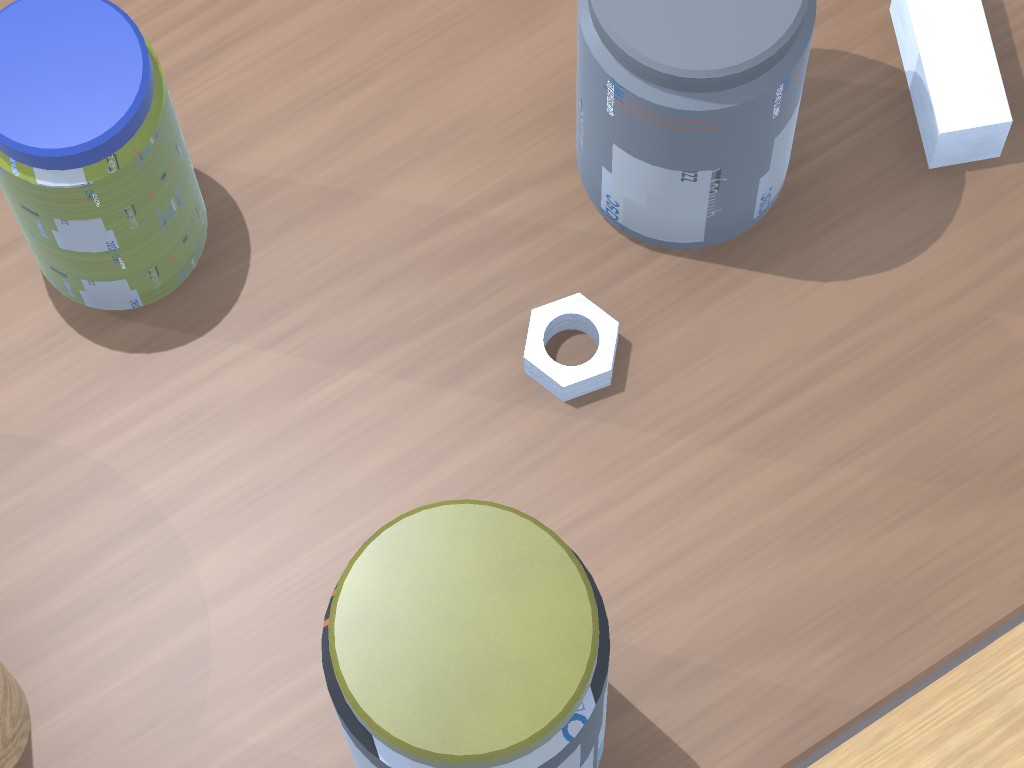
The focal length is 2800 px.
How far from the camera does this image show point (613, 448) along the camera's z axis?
1.022m

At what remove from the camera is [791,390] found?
102.8 centimetres

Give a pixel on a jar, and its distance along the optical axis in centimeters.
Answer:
(468, 644), 84.4 centimeters

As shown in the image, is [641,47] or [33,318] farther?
[33,318]

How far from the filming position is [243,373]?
1.034 metres

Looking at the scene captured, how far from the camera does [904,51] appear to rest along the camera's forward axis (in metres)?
1.063

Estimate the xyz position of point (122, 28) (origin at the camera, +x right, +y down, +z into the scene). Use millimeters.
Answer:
(-128, -117, 922)

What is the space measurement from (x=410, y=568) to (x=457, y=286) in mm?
213

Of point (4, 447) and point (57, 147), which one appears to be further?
point (4, 447)

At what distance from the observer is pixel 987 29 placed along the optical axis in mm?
1038

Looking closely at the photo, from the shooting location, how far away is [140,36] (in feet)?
3.027

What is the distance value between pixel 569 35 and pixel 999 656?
2.459ft

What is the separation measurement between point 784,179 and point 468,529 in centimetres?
25.2

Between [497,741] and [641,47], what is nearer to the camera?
[497,741]

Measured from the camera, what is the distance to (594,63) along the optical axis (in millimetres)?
936

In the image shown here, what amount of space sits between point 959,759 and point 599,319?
75.0cm

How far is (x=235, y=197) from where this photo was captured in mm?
1057

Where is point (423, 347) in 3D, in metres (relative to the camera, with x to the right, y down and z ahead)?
(-0.033, -0.013, 1.036)
